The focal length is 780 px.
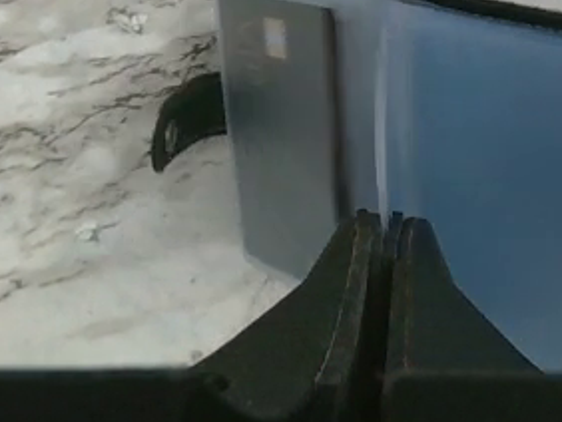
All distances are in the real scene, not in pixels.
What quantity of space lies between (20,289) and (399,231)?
0.560 ft

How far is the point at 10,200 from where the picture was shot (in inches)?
10.30

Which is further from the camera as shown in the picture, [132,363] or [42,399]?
[132,363]

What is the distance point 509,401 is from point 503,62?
0.13 meters

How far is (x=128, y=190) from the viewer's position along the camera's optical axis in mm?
269

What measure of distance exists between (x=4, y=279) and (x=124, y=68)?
0.08 metres

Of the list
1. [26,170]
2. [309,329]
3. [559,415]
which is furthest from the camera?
[26,170]

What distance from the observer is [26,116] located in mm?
258

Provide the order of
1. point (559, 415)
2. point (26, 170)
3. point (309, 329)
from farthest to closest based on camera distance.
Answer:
1. point (26, 170)
2. point (309, 329)
3. point (559, 415)

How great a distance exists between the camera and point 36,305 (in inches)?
10.59

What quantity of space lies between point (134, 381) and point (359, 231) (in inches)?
3.78

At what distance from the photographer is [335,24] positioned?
184 millimetres

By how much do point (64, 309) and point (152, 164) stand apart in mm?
54

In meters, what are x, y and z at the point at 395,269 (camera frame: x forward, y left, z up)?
(0.112, -0.016, -0.008)

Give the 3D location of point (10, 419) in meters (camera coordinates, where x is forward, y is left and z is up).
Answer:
(0.035, 0.011, -0.008)

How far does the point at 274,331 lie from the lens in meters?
0.09

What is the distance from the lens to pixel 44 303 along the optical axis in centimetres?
27.0

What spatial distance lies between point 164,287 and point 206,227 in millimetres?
24

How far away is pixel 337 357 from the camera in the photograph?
0.08 meters

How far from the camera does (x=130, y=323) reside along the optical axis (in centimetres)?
27.7

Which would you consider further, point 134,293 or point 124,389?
point 134,293

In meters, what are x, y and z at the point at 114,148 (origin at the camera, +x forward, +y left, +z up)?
(0.265, 0.053, 0.021)
